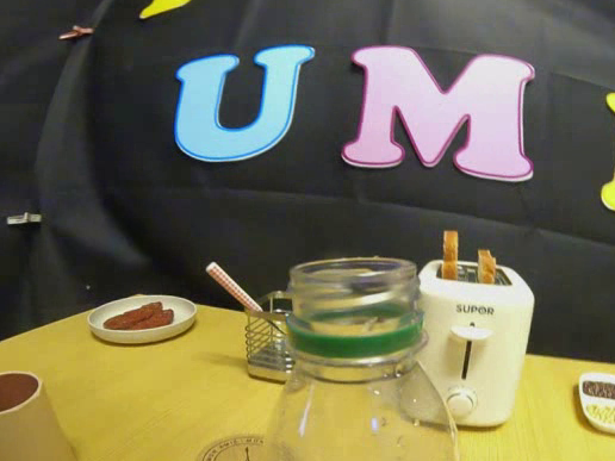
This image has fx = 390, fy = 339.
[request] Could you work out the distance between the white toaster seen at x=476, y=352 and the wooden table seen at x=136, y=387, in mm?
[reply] Roughly 398 mm
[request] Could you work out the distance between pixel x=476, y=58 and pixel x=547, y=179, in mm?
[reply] Roughly 307 mm
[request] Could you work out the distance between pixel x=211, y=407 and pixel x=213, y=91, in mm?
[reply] Roughly 722 mm
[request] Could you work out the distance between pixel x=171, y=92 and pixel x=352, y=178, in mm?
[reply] Roughly 515 mm
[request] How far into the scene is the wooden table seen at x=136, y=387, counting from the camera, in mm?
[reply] Roughly 416 mm
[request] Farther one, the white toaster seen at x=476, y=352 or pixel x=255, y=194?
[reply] Pixel x=255, y=194
